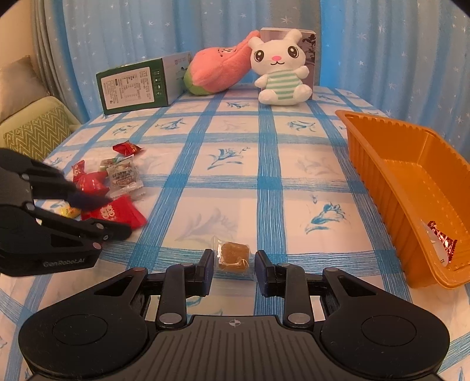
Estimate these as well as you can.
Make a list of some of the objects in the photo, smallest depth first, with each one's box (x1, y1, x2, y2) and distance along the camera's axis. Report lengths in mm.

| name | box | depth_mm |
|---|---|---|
| red wrapped candy | [81, 195, 147, 230] | 205 |
| yellow wrapped candy | [60, 205, 81, 219] | 222 |
| red wrapped candy | [76, 171, 109, 196] | 234 |
| red wrapped candy | [72, 160, 85, 183] | 281 |
| red wrapped candy | [112, 141, 142, 157] | 317 |
| white rabbit plush toy | [249, 29, 312, 106] | 389 |
| green cardboard box | [96, 52, 192, 115] | 446 |
| pink plush toy | [184, 30, 260, 95] | 461 |

